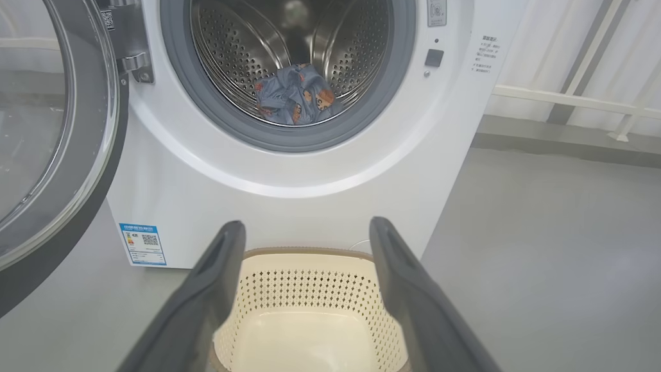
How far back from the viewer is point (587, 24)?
1235 mm

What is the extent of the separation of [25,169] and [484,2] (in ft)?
1.678

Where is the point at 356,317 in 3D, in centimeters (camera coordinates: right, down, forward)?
(4.7, 24.2, 58.6)

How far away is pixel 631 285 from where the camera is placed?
76.0 centimetres

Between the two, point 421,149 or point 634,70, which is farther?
point 634,70

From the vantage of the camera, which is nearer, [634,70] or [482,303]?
[482,303]

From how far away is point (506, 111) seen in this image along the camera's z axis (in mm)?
1530

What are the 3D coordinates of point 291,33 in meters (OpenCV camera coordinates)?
(-0.084, -0.334, 0.667)

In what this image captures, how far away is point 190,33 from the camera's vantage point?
37.8cm

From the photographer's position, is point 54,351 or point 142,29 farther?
point 54,351

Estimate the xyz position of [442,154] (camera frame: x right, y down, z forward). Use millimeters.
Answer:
(171, -47, 486)

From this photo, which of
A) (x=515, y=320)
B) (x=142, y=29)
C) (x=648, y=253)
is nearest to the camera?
(x=142, y=29)

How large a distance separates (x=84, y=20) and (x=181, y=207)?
331 mm

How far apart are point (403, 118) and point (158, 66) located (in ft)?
1.132

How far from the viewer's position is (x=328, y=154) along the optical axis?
19.43 inches

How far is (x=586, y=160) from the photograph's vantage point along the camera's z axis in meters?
1.390

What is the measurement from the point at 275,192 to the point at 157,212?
202 mm

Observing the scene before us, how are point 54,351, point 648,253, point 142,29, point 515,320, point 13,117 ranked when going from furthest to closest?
point 648,253
point 515,320
point 54,351
point 142,29
point 13,117

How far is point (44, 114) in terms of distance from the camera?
257 millimetres

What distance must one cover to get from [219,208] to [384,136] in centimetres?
29.2

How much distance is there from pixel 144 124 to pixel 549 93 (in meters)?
1.579

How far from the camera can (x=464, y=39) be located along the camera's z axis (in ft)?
1.301

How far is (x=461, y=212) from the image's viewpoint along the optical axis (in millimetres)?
928
